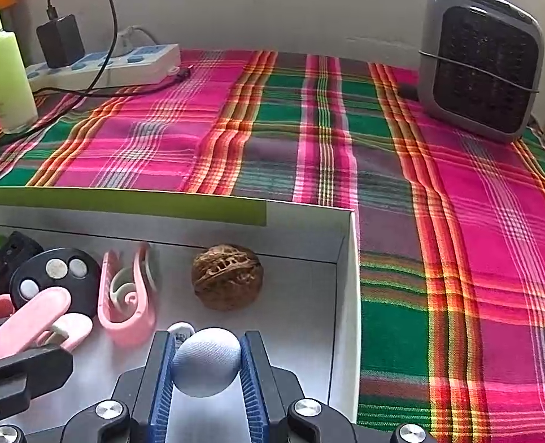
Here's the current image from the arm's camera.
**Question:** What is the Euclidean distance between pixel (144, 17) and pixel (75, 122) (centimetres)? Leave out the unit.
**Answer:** 29.2

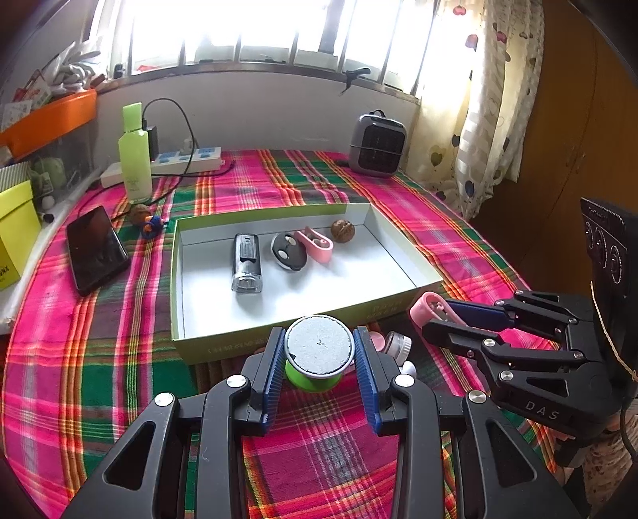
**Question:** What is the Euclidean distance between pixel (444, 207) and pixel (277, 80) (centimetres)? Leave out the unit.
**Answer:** 50.4

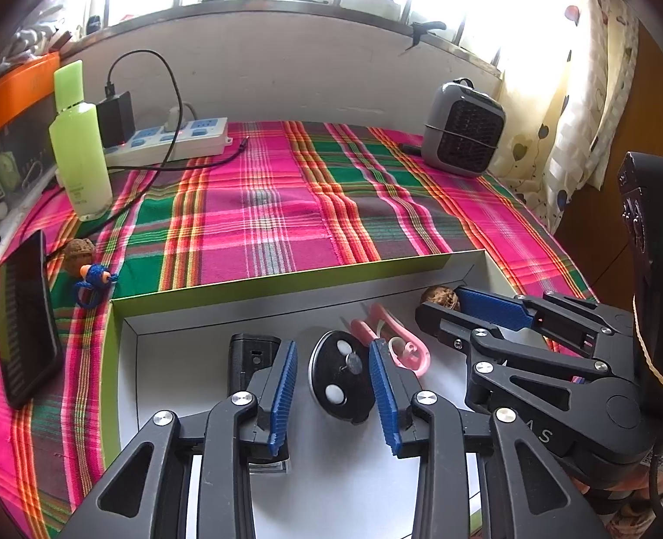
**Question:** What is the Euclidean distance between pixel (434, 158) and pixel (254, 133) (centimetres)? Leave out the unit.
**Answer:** 25.2

